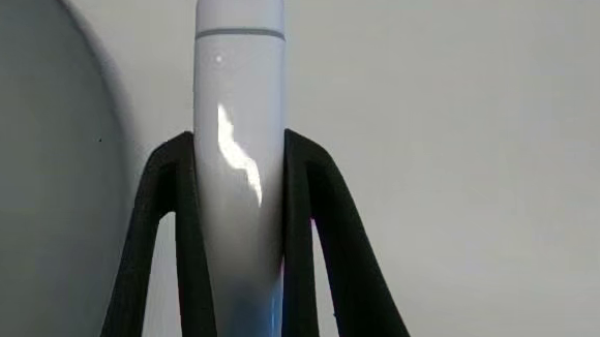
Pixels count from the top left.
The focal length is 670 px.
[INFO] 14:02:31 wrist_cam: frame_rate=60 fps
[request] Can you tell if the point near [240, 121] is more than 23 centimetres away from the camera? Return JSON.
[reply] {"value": false}
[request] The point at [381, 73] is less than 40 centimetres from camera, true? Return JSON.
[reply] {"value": true}
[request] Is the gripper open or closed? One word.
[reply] Closed
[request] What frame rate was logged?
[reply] 60 fps
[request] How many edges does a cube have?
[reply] Twelve edges
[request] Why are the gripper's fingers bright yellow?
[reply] They aren't; they're black
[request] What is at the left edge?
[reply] A grey, round-edged object, perhaps a plate
